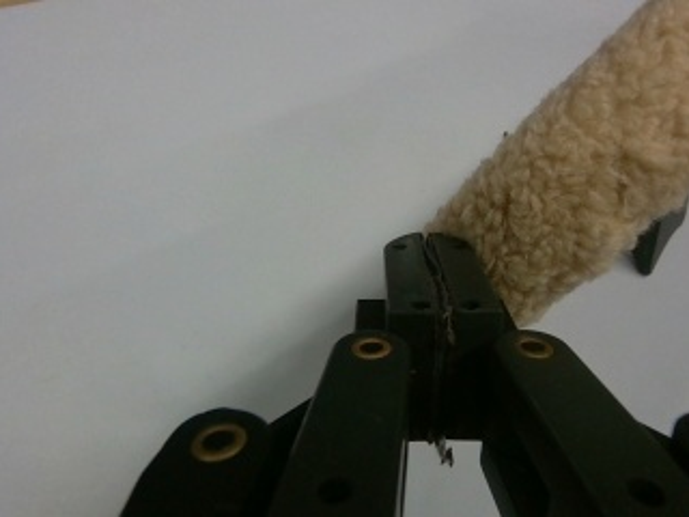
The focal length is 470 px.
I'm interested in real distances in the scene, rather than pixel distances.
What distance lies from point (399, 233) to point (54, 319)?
13.4cm

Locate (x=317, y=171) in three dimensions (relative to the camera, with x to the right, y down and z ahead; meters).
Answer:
(-0.013, -0.042, 0.227)

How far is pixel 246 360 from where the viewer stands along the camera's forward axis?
16.4 cm

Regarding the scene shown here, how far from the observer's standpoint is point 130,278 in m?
0.183

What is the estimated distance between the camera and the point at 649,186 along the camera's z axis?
3.60 inches

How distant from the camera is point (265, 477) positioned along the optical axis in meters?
0.057

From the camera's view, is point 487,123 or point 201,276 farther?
point 487,123

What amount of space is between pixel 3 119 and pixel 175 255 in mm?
127

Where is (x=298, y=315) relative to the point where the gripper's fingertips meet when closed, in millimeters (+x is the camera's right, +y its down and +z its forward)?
(-36, 14, 64)

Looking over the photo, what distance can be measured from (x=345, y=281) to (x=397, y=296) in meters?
0.101

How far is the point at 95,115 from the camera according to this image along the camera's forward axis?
24.5cm

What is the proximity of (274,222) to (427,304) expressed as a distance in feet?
0.427

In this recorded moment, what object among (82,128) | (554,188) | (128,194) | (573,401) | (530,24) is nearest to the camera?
(573,401)

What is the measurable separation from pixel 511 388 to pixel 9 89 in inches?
11.52

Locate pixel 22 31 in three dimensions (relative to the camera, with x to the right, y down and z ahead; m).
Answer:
(-0.191, -0.135, 0.293)

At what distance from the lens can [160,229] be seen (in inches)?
7.86

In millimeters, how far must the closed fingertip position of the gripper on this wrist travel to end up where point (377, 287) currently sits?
74

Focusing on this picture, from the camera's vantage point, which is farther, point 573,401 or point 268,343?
point 268,343

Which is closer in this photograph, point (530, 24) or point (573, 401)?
point (573, 401)

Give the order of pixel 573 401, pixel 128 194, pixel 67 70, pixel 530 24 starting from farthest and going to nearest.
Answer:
pixel 530 24, pixel 67 70, pixel 128 194, pixel 573 401

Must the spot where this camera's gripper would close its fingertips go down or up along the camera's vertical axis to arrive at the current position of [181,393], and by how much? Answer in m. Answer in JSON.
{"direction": "down", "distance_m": 0.036}

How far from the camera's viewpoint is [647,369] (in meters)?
0.167

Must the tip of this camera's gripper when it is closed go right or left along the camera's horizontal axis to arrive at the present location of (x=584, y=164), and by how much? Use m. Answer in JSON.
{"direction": "right", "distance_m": 0.032}

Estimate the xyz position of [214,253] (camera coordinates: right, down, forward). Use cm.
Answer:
(-5.2, -0.2, 19.3)

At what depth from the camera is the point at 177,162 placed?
226 millimetres

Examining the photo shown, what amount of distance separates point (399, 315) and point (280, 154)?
0.556 feet

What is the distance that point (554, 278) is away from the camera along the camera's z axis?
0.103m
